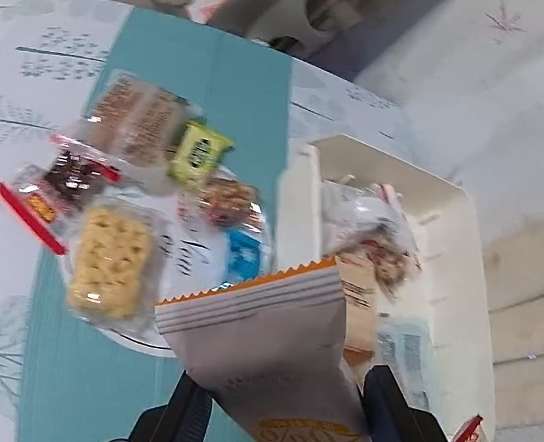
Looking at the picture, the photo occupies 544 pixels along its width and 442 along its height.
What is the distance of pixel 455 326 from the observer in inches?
17.75

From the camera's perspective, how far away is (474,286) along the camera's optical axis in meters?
0.442

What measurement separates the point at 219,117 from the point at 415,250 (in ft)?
0.863

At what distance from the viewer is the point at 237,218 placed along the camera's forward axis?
15.26 inches

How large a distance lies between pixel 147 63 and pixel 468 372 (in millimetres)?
522

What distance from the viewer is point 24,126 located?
13.27 inches

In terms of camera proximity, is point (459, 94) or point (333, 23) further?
point (333, 23)

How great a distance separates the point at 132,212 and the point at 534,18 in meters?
0.533

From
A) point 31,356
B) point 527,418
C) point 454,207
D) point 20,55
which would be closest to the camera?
point 31,356

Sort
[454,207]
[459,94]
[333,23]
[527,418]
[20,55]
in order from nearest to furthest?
1. [527,418]
2. [20,55]
3. [454,207]
4. [459,94]
5. [333,23]

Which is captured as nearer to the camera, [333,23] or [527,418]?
[527,418]

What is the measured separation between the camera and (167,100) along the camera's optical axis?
377 millimetres

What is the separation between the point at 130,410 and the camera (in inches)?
11.47

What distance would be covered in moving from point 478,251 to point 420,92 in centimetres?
28.2

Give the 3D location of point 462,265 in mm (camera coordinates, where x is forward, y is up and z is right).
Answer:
(466, -50, 239)

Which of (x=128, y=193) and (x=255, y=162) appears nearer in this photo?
(x=128, y=193)

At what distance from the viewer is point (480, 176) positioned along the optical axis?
0.481 metres

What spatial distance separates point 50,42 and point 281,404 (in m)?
0.459

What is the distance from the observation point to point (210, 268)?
376 millimetres

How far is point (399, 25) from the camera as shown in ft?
1.950

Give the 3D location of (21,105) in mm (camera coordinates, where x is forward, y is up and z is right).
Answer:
(342, 125, -252)

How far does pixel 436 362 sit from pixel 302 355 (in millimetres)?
437

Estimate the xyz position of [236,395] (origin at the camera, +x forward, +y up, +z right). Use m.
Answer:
(0.105, -0.048, -0.010)
